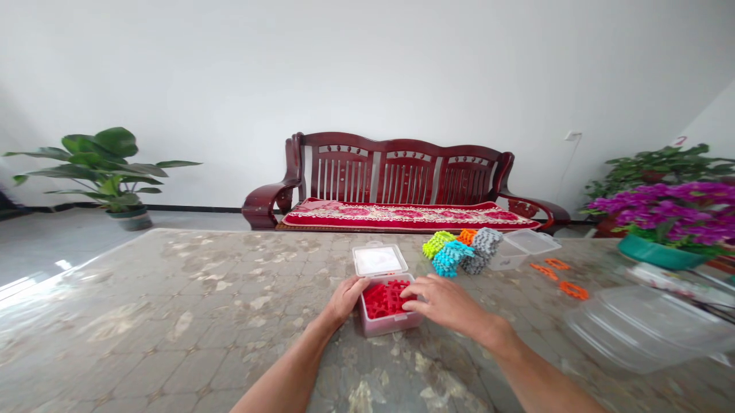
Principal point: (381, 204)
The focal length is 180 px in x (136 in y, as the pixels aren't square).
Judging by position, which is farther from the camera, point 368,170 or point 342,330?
point 368,170

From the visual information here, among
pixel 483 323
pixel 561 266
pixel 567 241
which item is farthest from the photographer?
pixel 567 241

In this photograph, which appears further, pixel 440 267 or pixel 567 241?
pixel 567 241

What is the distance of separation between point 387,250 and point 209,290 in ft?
1.368

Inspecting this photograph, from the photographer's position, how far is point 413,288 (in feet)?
1.034

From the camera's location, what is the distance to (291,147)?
1.212 m

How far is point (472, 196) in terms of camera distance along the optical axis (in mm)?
1576

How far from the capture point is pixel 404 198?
1478 millimetres

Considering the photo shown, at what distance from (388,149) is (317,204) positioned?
0.750 meters

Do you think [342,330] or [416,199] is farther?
[416,199]

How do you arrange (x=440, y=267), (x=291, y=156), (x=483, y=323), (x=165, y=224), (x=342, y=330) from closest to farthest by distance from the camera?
(x=483, y=323) → (x=342, y=330) → (x=440, y=267) → (x=291, y=156) → (x=165, y=224)

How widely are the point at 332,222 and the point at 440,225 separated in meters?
0.617

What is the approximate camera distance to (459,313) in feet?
0.836

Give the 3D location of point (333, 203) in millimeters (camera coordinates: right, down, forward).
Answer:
(-354, -5, 1323)

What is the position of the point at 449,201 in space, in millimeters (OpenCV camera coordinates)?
(575, -34, 1533)

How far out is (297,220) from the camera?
95.8cm

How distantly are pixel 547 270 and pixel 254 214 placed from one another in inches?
46.56

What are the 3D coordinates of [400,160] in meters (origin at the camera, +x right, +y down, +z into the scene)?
(0.144, -0.442, 1.385)

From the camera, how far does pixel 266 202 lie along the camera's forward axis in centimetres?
86.9

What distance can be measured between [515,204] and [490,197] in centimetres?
21.6

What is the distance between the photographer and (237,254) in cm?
52.2

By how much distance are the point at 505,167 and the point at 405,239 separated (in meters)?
1.354

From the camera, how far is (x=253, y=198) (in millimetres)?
874
